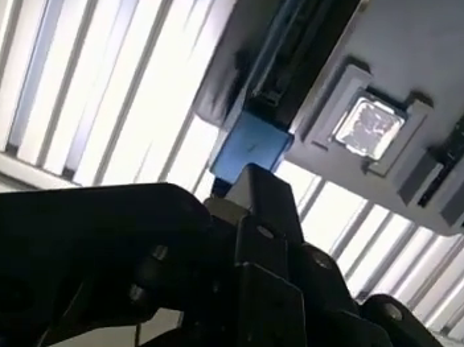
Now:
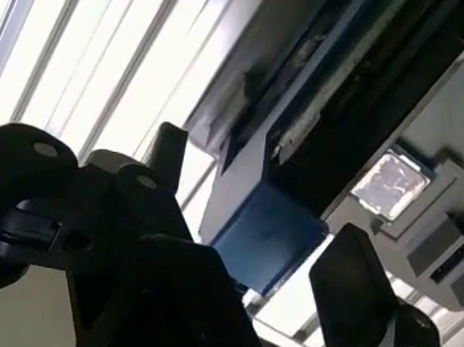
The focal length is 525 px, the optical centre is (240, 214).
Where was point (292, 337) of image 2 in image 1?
hidden
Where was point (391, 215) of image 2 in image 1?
[376, 155]
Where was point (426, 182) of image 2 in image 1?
[401, 122]
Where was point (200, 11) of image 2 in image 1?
[192, 7]
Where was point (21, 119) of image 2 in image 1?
[59, 119]
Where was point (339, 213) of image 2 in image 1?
[329, 157]
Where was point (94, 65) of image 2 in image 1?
[112, 65]
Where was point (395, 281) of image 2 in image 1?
[393, 216]
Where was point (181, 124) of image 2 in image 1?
[189, 105]
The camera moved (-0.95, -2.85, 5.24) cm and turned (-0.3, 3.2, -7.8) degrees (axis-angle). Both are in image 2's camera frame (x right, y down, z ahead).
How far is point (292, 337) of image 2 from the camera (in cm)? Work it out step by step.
Same point in image 1: hidden, so can't triangulate
Depth ~ 34.8 cm
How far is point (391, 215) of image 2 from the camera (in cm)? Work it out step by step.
Same point in image 1: (376, 155)
Lens distortion: small
Without the rotation = (376, 155) rotated by (0.3, -3.2, 7.8) degrees = (352, 170)
Disparity in y = 170 - 215 = -45 px
Pixels from centre = 170 - 214 = -44 px
Depth = (focal length * move down - pixels from centre * move ahead) / disparity = (525 * (-2.85) - (-44) * 5.24) / (-45) = (-1496.25 - (-230.56)) / (-45) = -1265.69 / (-45) = 28.1 cm
